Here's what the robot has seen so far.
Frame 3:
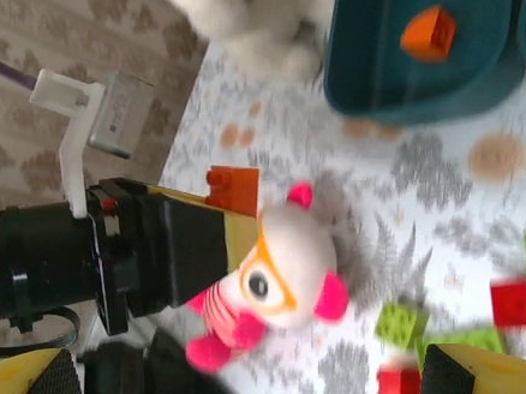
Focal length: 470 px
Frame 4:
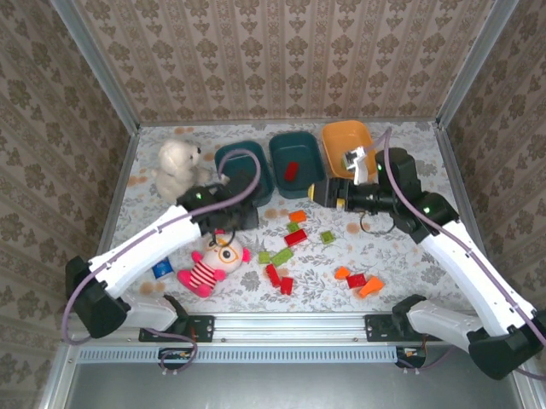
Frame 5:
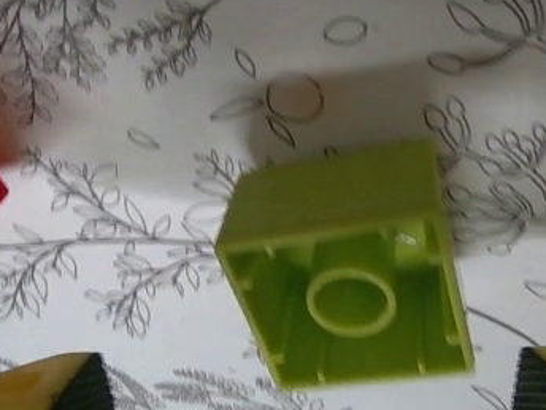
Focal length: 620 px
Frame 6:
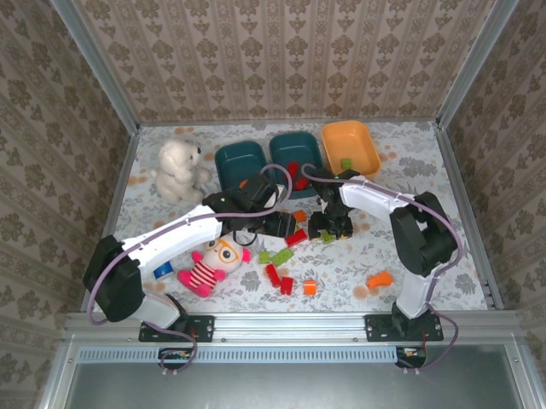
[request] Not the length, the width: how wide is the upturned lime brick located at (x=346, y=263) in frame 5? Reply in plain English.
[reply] The upturned lime brick located at (x=346, y=263) in frame 5 is roughly 0.032 m across.
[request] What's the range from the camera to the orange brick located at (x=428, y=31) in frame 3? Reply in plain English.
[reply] The z-distance from the camera to the orange brick located at (x=428, y=31) in frame 3 is 0.405 m.
